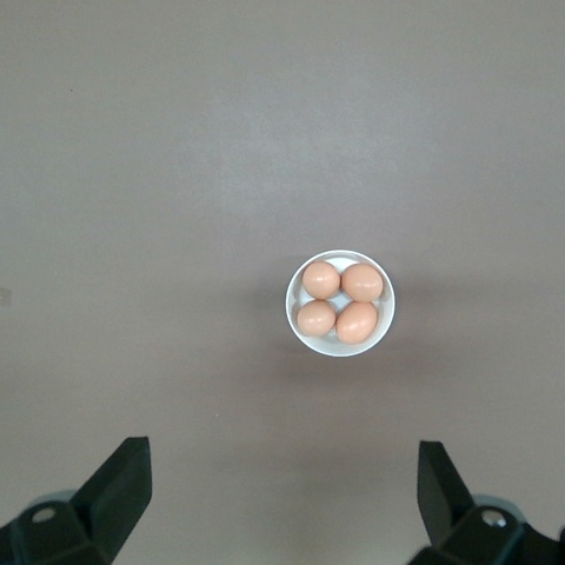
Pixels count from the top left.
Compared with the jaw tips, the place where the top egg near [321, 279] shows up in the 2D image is higher.
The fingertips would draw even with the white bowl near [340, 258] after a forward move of 36.5 cm.
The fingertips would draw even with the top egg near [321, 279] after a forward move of 33.2 cm.
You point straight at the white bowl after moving 4.0 cm right and 4.7 cm up.
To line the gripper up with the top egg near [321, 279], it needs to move 1.8 cm right.
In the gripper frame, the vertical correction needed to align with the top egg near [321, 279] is 2.7 cm up.
